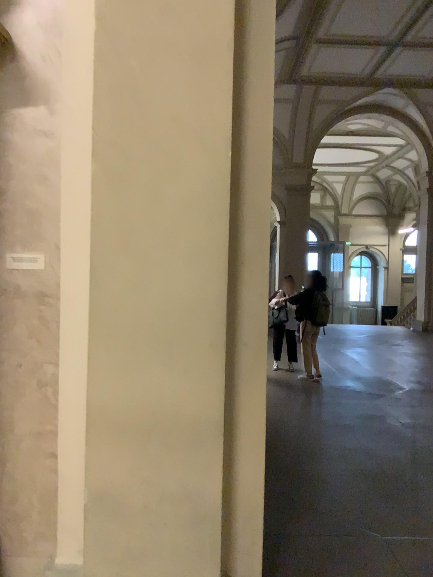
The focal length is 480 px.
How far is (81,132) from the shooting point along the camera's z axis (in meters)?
2.05

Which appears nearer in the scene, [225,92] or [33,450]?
[225,92]

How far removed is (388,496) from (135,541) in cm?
222

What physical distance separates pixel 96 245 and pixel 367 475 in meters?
3.01

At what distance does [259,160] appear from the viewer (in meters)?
2.05

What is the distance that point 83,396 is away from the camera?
6.80 ft

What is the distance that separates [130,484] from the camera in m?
1.90

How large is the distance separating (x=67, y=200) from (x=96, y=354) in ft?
2.38

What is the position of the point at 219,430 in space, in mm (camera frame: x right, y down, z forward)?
(5, 570, 1901)

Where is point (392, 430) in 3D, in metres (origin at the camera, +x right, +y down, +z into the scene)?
(1.78, 1.46, 4.88)

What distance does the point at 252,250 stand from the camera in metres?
2.06

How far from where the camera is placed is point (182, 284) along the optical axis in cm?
189

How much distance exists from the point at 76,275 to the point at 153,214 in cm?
49

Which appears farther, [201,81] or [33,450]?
[33,450]

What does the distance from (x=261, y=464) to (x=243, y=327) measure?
613 mm

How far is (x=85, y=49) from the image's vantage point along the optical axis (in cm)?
202

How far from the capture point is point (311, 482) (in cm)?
358

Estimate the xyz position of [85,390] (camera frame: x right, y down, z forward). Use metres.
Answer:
(-0.55, 0.43, 2.01)

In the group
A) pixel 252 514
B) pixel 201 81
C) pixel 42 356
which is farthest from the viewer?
pixel 42 356

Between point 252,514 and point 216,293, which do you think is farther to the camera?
point 252,514

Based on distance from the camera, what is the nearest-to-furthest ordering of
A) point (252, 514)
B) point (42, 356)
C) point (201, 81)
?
point (201, 81) < point (252, 514) < point (42, 356)

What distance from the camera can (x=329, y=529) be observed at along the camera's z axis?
9.65 ft

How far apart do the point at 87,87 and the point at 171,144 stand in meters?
0.44
